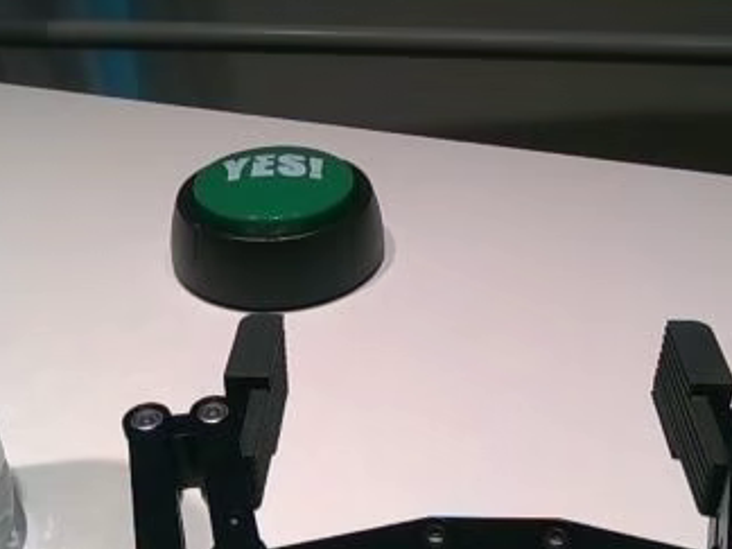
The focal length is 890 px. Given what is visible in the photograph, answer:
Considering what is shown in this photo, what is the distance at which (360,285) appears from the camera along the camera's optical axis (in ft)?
1.185

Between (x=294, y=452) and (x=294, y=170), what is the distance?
0.126 m

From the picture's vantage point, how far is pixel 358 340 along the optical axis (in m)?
0.331

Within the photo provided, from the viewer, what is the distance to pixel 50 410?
1.003 feet

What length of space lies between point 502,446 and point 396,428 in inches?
1.36

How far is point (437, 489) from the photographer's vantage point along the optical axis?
0.881 ft

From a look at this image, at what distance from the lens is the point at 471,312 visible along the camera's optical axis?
34.2 centimetres

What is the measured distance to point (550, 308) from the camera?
13.48 inches

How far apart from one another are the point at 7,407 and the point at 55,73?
0.690 meters

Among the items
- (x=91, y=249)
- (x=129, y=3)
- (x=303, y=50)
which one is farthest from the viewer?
(x=129, y=3)

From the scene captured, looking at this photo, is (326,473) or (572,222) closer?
(326,473)

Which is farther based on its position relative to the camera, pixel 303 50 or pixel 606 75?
pixel 606 75

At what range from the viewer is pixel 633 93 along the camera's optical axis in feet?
2.807

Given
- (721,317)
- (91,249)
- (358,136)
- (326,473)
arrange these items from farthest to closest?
1. (358,136)
2. (91,249)
3. (721,317)
4. (326,473)

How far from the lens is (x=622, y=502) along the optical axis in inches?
10.26

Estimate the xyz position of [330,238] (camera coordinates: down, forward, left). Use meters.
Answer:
(-0.014, 0.343, 0.013)

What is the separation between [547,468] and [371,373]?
7.2cm

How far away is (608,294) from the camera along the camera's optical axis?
0.348 meters

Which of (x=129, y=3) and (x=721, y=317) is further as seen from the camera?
(x=129, y=3)

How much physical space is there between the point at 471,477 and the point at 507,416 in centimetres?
3.0

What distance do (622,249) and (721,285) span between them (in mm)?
44

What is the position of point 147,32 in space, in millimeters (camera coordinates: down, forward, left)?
(-209, 769, 187)

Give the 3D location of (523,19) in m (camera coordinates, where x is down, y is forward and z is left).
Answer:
(-0.248, 0.848, -0.153)
